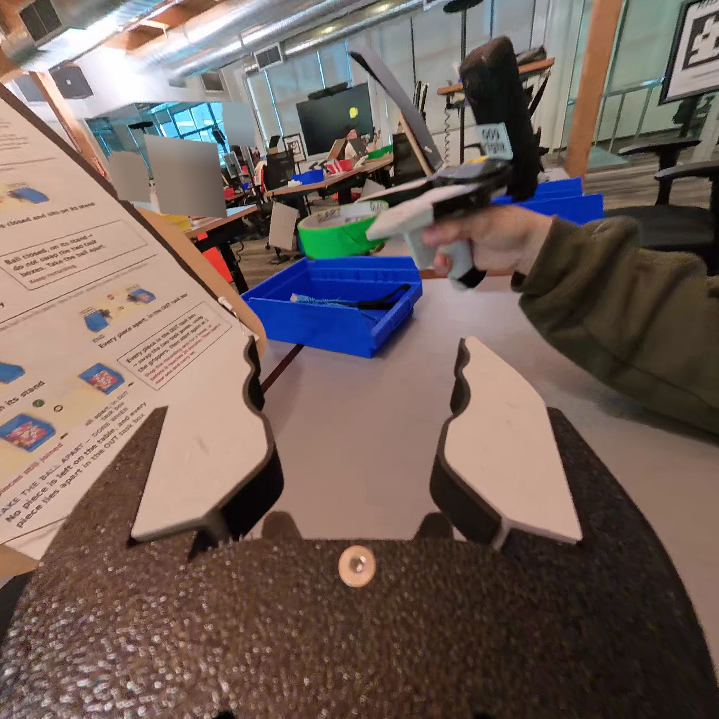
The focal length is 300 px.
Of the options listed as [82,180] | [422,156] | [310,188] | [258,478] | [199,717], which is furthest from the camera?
[310,188]

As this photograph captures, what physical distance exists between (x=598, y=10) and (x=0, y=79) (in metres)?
7.615

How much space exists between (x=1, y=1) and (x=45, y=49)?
0.656m

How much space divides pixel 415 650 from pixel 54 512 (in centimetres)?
31.0

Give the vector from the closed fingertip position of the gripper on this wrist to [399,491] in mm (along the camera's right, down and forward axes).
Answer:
(42, 148, 171)

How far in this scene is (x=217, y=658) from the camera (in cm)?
4.0

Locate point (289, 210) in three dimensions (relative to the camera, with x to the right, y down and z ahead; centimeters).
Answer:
(-76.8, -162.9, 330.1)

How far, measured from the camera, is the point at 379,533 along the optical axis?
11.22 inches

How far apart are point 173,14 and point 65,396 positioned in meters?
7.511

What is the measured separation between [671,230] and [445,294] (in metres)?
1.055

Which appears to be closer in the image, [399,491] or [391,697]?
[391,697]

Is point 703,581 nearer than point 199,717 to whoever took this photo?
No

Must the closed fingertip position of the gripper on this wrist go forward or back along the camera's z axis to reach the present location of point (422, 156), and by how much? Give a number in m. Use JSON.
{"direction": "forward", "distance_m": 0.881}

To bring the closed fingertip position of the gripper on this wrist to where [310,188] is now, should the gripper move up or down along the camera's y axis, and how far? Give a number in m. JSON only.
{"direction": "up", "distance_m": 1.682}

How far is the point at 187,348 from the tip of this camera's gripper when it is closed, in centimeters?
28.4

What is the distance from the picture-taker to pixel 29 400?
24.2 centimetres

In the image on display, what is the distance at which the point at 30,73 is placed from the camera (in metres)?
4.345

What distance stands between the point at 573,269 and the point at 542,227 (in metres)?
0.049

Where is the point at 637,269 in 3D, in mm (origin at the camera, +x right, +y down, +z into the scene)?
(253, -82, 274)

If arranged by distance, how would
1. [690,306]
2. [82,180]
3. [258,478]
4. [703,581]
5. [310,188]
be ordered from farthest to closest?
1. [310,188]
2. [82,180]
3. [690,306]
4. [703,581]
5. [258,478]

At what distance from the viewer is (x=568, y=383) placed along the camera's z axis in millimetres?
386

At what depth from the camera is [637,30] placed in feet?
12.911

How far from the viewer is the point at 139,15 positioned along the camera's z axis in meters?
3.390

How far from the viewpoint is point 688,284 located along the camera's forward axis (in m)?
0.262

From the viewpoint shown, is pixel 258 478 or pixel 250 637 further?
pixel 258 478

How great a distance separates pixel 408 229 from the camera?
24.8 cm

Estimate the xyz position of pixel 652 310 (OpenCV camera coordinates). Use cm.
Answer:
(26.0, -4.4, 26.8)
